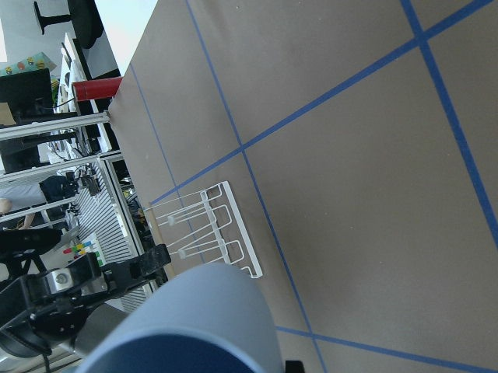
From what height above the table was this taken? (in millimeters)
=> The camera is at 395 millimeters.
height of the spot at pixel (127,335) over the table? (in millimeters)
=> It's 377 millimeters up.
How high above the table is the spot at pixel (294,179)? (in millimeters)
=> It's 0 millimeters up.
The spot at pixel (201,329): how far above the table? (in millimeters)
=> It's 357 millimeters up.
